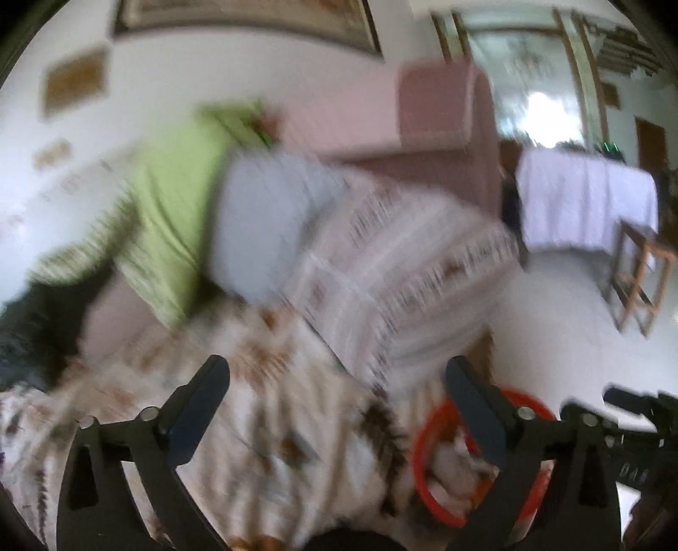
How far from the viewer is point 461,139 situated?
1.273ft

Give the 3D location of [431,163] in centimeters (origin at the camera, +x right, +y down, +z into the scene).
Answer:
(20.5, -25.9, 50.2)

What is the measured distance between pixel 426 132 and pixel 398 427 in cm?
51.0

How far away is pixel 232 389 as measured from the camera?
391 mm

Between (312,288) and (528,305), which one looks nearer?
(312,288)

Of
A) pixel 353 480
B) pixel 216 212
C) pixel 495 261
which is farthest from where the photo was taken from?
pixel 216 212

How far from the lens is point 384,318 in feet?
1.051

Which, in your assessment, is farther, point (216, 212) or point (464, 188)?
point (216, 212)

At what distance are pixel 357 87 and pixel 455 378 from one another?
2.159 feet

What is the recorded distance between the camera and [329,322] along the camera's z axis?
435 millimetres

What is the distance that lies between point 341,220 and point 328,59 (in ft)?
4.828

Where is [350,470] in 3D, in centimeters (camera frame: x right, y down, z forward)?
(1.5, 22.9, 25.6)

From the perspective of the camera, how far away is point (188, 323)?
0.615 meters

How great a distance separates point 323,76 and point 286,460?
5.849 ft

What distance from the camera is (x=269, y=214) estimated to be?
1.833 ft

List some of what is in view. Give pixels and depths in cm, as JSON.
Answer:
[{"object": "basket", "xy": [423, 462], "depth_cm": 24.2}, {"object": "leaf-print bedspread", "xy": [271, 432], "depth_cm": 30.4}]

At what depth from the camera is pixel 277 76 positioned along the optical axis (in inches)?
41.02

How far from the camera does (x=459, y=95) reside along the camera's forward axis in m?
0.352
